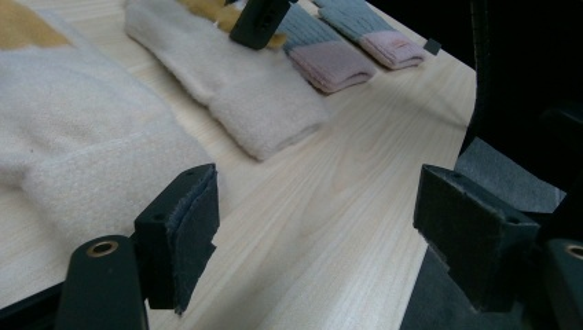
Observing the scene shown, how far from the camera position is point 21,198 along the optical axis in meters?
0.132

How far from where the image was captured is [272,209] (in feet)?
0.562

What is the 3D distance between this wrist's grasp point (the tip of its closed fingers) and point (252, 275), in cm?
6.3

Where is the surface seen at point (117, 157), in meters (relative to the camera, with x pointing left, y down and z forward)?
(0.080, -0.004, 0.137)

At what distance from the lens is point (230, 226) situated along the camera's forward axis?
0.513ft

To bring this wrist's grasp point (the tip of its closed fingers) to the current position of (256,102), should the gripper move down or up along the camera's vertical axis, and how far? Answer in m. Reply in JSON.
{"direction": "up", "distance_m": 0.049}

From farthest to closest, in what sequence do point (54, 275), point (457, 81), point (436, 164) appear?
point (457, 81)
point (436, 164)
point (54, 275)

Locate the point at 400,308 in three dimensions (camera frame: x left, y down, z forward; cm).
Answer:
(-5.8, 7.7, 15.9)

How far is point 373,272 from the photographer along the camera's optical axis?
6.57 inches

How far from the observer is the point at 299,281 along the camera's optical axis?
0.493ft

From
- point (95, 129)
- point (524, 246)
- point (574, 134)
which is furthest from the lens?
point (574, 134)

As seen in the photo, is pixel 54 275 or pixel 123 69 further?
pixel 123 69

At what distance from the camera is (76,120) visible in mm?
137

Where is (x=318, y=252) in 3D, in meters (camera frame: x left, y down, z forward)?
(-0.015, 0.048, 0.164)

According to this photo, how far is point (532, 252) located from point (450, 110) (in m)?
0.286

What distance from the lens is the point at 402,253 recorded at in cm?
18.2

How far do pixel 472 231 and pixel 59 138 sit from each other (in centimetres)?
16.1

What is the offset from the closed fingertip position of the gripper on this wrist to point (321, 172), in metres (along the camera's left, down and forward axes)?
(-0.010, -0.002, 0.087)

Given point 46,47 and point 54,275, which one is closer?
point 54,275

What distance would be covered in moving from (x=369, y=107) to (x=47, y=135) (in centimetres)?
22.9

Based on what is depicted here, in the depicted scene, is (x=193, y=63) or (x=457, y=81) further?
(x=457, y=81)

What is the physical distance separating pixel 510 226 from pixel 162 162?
0.138 metres

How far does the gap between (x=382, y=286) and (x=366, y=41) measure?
265 mm

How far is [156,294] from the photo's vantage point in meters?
0.069

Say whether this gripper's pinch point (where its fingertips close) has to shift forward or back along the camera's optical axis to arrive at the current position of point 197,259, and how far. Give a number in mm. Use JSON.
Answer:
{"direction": "back", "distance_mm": 32}

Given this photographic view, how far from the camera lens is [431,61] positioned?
1.274ft

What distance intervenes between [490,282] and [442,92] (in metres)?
0.316
